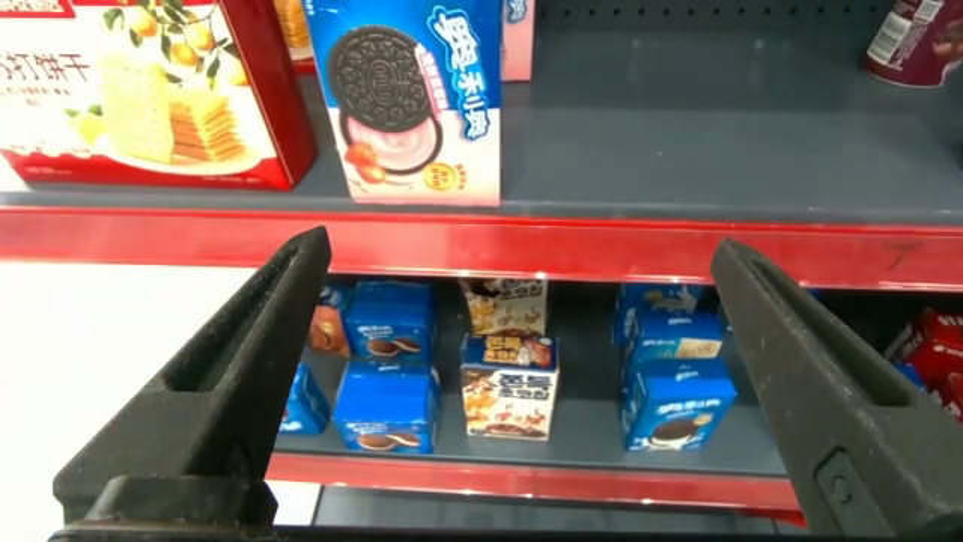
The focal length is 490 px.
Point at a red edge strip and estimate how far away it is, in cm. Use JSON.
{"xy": [396, 243], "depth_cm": 23.0}
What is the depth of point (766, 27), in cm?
46.0
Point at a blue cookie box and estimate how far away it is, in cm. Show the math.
Position in the image: (393, 307)
Opposite edges: (345, 322), (434, 322)
Size in the image = 434 - 345 = 89 px
Actual size ≈ 11.5 cm
Depth = focal length · actual size / size in the image = 490 · 11.5 / 89 = 63.3 cm
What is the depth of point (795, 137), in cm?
29.5
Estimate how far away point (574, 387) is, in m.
0.666
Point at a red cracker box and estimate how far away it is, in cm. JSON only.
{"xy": [152, 92], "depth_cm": 19.4}
